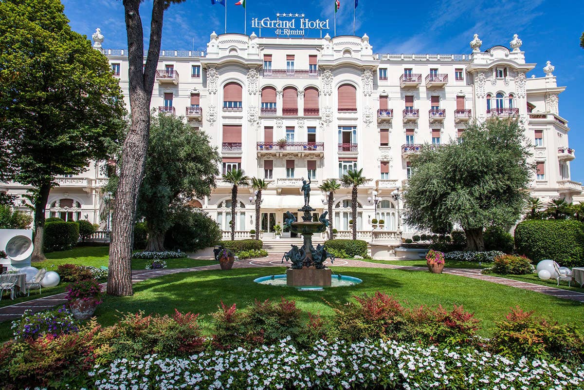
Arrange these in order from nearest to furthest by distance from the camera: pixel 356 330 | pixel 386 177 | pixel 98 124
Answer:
pixel 356 330 < pixel 98 124 < pixel 386 177

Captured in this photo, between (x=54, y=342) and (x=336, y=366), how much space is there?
154 inches

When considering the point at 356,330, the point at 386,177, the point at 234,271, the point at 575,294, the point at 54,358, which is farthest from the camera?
the point at 386,177

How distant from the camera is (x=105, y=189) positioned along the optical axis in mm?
20688

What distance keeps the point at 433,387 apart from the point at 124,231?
854 centimetres

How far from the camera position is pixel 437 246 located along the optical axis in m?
24.7

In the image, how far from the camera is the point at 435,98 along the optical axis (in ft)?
115

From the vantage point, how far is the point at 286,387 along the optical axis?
14.4 feet

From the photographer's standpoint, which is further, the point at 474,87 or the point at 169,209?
the point at 474,87

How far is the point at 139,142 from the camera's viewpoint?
9.52 meters

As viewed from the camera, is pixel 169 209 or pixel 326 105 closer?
pixel 169 209

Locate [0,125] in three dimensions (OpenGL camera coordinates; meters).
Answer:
(-15.63, 3.75, -17.11)

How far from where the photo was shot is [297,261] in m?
10.9

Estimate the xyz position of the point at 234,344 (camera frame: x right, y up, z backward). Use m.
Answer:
(-0.90, -2.35, -5.01)

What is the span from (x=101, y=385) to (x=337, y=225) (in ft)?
97.3

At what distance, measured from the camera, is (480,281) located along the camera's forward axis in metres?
12.4

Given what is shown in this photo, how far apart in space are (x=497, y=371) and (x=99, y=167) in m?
36.4

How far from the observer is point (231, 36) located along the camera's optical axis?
113 feet

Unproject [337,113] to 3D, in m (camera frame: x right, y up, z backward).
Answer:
(4.87, 8.67, -34.12)

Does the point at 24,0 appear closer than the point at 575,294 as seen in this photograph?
No

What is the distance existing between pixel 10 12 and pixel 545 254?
3105 centimetres

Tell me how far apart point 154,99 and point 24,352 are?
110 ft

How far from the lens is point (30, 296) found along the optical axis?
9.63 m
